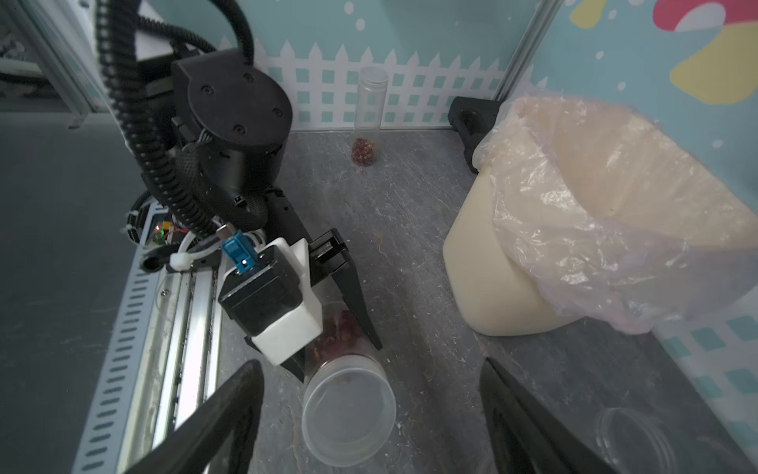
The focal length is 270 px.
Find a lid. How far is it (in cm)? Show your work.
Pixel: (348, 400)
Edges: (302, 407), (395, 414)
Size in pixels = √((395 - 302)² + (414 - 407)²) = 93 px
Real size ≈ 5.4 cm
Depth = focal length · real size / size in pixels = 270 · 5.4 / 93 = 15.7 cm
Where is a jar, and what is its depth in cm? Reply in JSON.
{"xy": [369, 150], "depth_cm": 58.9}
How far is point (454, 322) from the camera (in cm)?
42.6
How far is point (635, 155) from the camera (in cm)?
33.8
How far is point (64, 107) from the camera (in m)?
0.542
